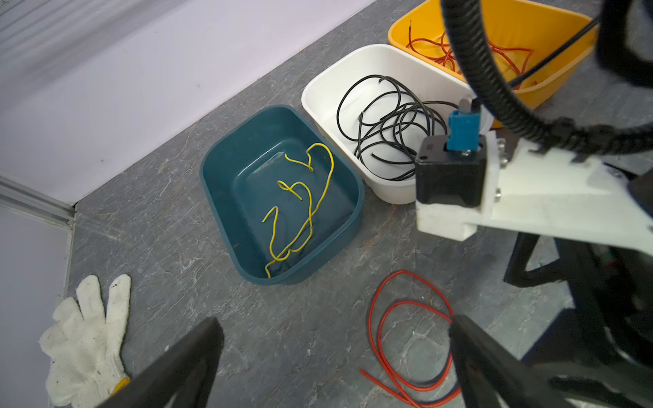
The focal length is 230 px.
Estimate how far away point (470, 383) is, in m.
0.08
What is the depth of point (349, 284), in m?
0.27
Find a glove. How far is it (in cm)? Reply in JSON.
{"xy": [82, 342], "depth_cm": 32.1}
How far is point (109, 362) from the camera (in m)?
0.29
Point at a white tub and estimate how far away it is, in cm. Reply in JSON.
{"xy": [379, 58], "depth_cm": 37.4}
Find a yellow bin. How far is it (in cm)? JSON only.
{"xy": [522, 24], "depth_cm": 33.3}
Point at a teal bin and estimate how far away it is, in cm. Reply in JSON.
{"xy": [246, 163], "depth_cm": 39.2}
